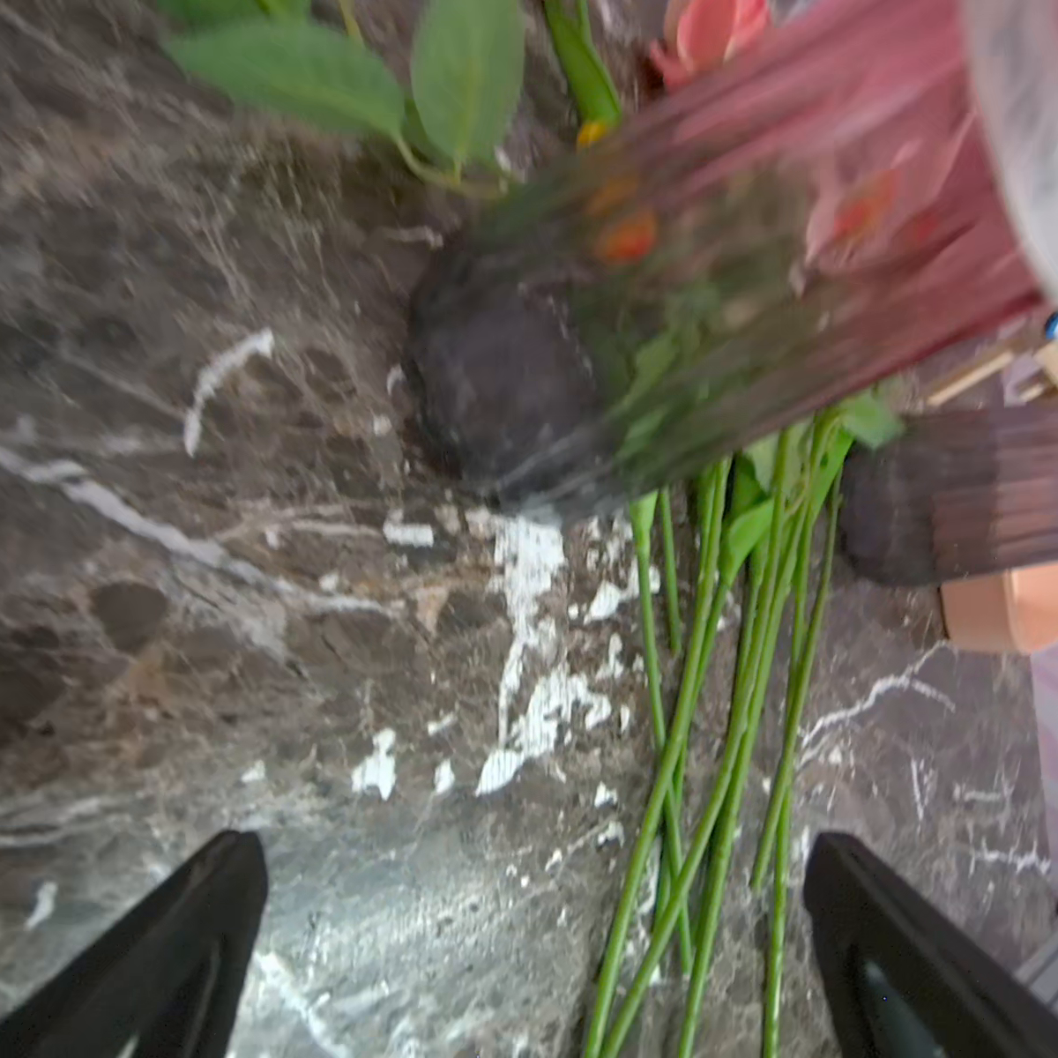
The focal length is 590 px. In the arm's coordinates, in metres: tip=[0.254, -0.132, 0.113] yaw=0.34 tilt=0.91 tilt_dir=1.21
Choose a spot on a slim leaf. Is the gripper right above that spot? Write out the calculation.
Slim leaf: pixel (466, 53)
Going straight down, the gripper lands at: (312, 764)
Offset right in the image ≈ 0.011 m
Offset up in the image ≈ 0.185 m
Image right, in the arm's axes = (cos(yaw), sin(yaw)) = (cos(0.34), sin(0.34)) = (0.943, 0.333)
Image up, in the arm's axes = (-sin(yaw), cos(yaw)) = (-0.333, 0.943)
Move = offset right × image right + offset up × image up = 0.011 × (0.943, 0.333) + 0.185 × (-0.333, 0.943) = (-0.051, 0.178) m
Target = tip + move = (0.254, -0.132) + (-0.051, 0.178) = (0.203, 0.046) m
Length of the move = √((-0.051)² + 0.178²) = 0.185 m
Lined up (within 0.02 m)? 0.185 ≥ 0.02, so no
